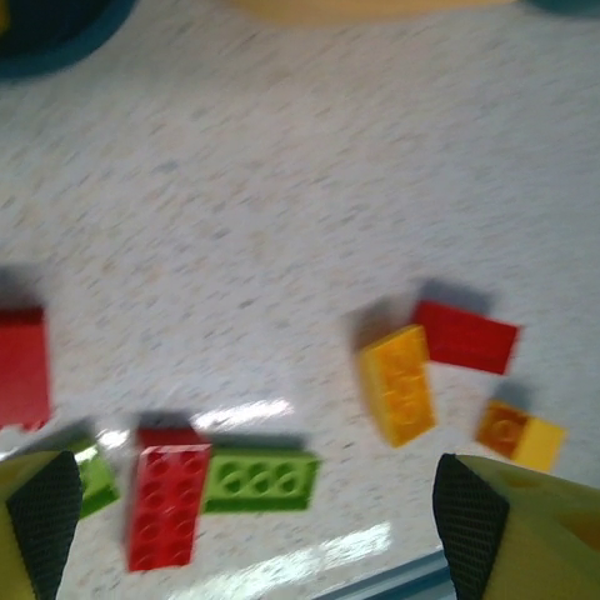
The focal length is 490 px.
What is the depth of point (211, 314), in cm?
23.5
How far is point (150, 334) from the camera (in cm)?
22.5
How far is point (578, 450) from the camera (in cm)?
37.3
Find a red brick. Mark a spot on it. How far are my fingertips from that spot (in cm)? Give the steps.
Where the fingertips would meet: at (256, 478), depth ≈ 9.3 cm
Red brick: at (165, 496), depth ≈ 21.9 cm
Ahead = object depth - fingertip depth = 21.9 - 9.3 = 12.6 cm
Right of the fingertips ≈ -3.9 cm
Down from the fingertips ≈ 5.5 cm
Distance = √(ahead² + right² + down²) = √(12.6² + (-3.9)² + 5.5²) = 14.3 cm
